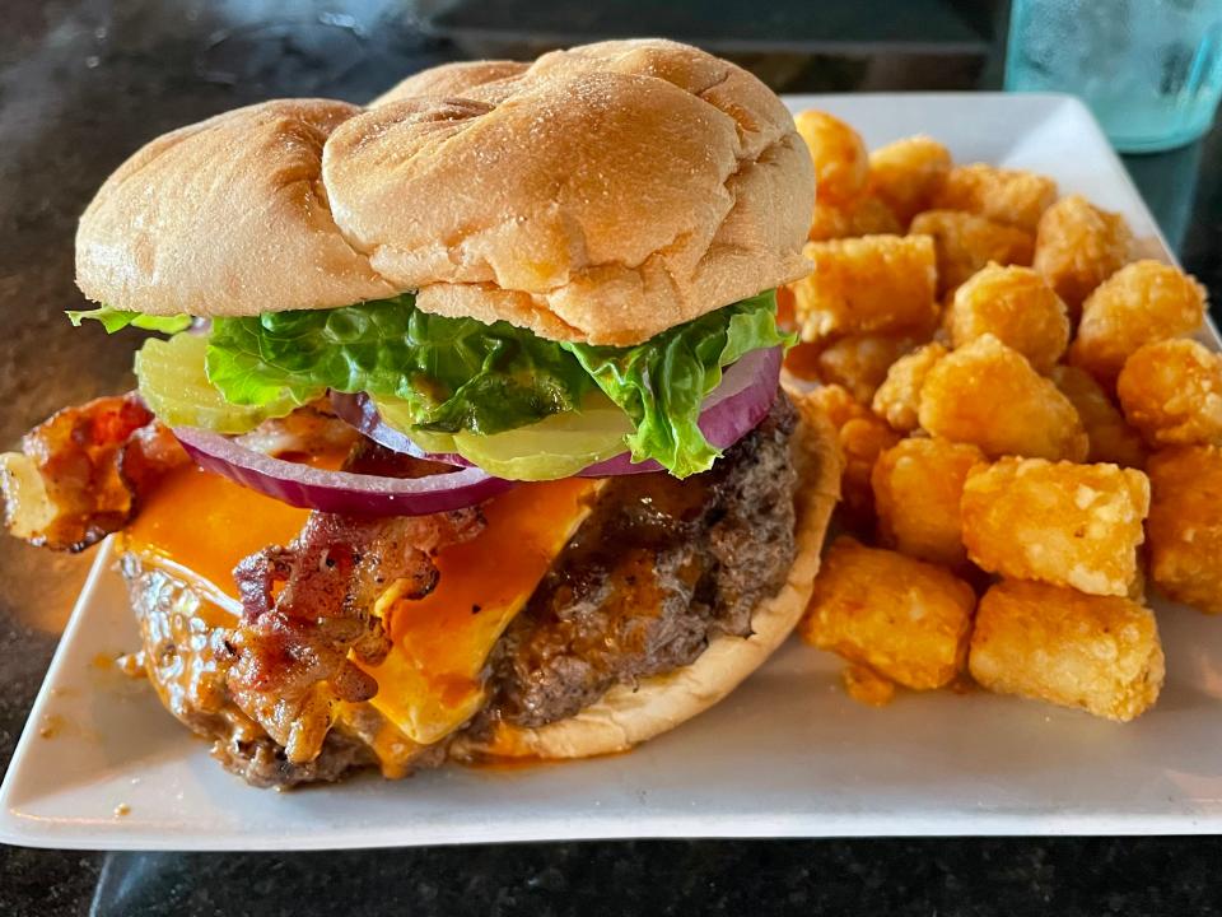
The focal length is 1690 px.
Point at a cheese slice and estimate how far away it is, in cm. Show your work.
Pixel: (414, 627)
Endpoints: (124, 535), (521, 608)
Apparent size = √((521 - 124)² + (608 - 535)²) = 404 px
Real size ≈ 6.3 cm
Distance from the camera = focal length × real size / apparent size = 1690 × 6.3 / 404 = 26.4 cm
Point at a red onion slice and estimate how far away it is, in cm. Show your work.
Pixel: (717, 415)
Endpoints: (339, 415), (774, 400)
Apparent size = √((774 - 339)² + (415 - 400)²) = 435 px
Real size ≈ 6.8 cm
Distance from the camera = focal length × real size / apparent size = 1690 × 6.8 / 435 = 26.4 cm
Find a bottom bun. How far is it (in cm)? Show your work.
Pixel: (721, 656)
Endpoints: (449, 755), (839, 496)
Apparent size = √((839 - 449)² + (755 - 496)²) = 468 px
Real size ≈ 7.6 cm
Distance from the camera = focal length × real size / apparent size = 1690 × 7.6 / 468 = 27.4 cm
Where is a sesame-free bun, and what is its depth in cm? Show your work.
Pixel: (474, 198)
Endpoints: (82, 228), (810, 172)
Apparent size = √((810 - 82)² + (228 - 172)²) = 730 px
Real size ≈ 10.3 cm
Distance from the camera = focal length × real size / apparent size = 1690 × 10.3 / 730 = 23.8 cm
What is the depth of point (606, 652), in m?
0.264
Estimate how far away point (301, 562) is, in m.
0.251
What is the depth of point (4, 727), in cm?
29.6
